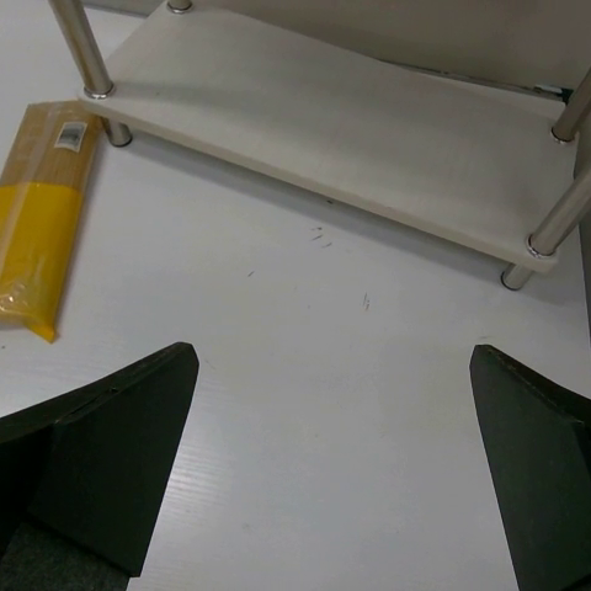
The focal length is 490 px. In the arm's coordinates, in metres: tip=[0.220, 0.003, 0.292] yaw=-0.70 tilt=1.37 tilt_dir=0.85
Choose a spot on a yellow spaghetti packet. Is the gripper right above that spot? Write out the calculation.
Yellow spaghetti packet: at (12, 276)
Going straight down, the gripper lands at: (310, 479)
Gap right in the picture: about -0.271 m
Gap up in the picture: about 0.159 m
Picture right, in the arm's axes = (cos(yaw), sin(yaw)) = (cos(-0.70), sin(-0.70)) = (0.765, -0.644)
Picture up, in the arm's axes = (-sin(yaw), cos(yaw)) = (0.644, 0.765)
Move = gap right * picture right + gap up * picture up = -0.271 * (0.765, -0.644) + 0.159 * (0.644, 0.765) = (-0.105, 0.296) m
New position = tip + move = (0.220, 0.003) + (-0.105, 0.296) = (0.115, 0.299) m
Distance to move = sqrt((-0.105)^2 + 0.296^2) = 0.314 m
Lined up (within 0.02 m)? 0.314 >= 0.02, so no
